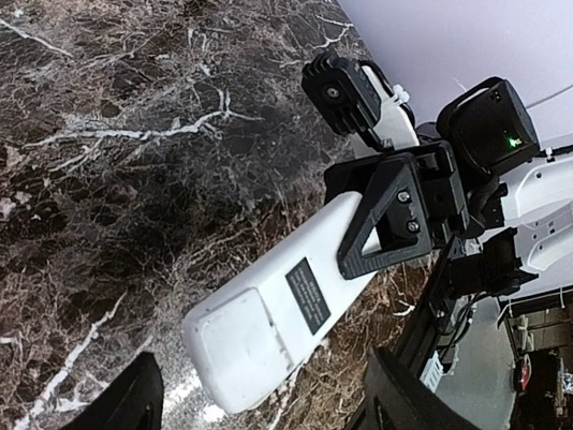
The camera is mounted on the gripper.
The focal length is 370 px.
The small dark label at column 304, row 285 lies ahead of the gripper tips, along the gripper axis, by 7 centimetres.
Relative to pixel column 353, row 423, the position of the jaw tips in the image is higher.
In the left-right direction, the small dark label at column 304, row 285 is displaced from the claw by 2 centimetres right.
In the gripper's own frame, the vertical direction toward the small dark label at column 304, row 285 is down.
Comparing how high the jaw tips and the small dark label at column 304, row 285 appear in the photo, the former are lower.
